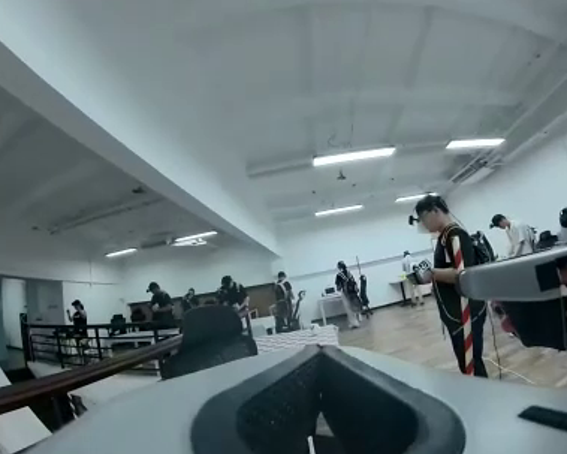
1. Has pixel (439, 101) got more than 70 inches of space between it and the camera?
Yes
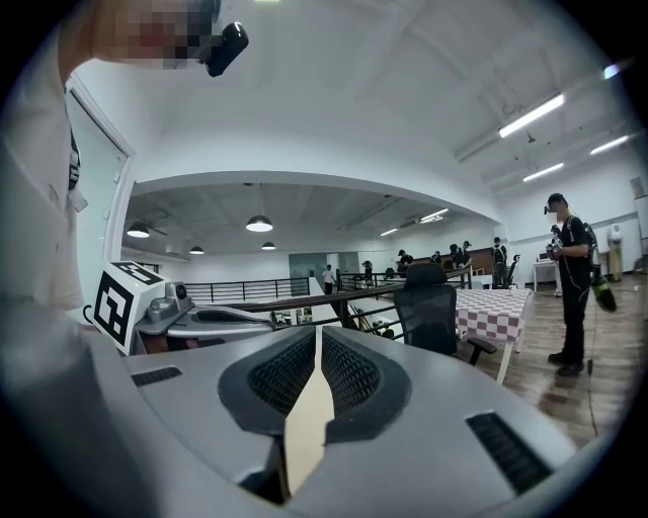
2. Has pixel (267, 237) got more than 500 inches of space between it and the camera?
No
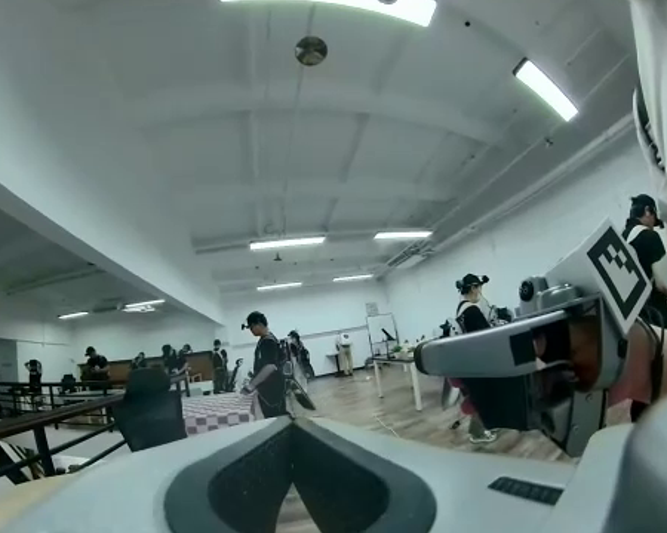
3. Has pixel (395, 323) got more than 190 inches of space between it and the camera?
Yes
